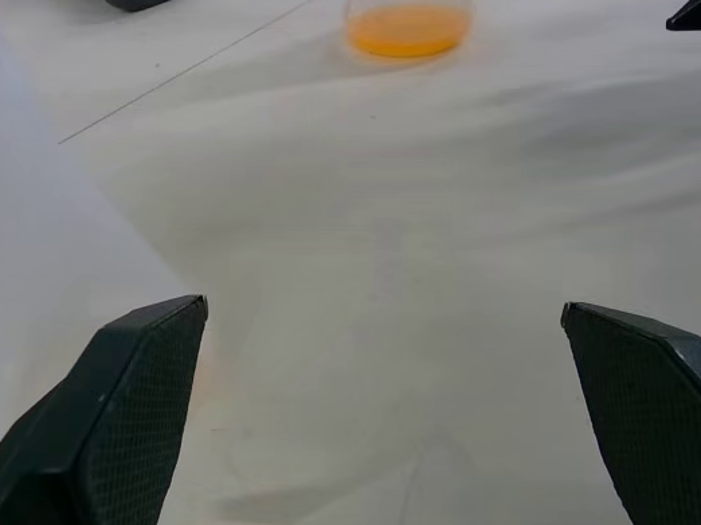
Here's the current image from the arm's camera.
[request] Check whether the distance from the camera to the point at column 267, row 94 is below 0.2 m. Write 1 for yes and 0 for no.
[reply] 0
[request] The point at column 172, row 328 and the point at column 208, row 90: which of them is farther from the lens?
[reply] It's the point at column 208, row 90.
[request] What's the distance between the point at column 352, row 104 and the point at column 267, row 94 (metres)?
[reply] That's roughly 0.063 m.
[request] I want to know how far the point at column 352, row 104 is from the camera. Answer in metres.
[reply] Somewhere near 0.338 m.
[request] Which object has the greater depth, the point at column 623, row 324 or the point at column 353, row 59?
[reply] The point at column 353, row 59 is further.
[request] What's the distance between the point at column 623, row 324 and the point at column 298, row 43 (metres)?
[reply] 0.389 m or so.
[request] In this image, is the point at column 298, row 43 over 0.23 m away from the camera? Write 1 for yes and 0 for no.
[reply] 1
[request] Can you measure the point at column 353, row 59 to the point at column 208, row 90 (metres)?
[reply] Close to 0.105 m.
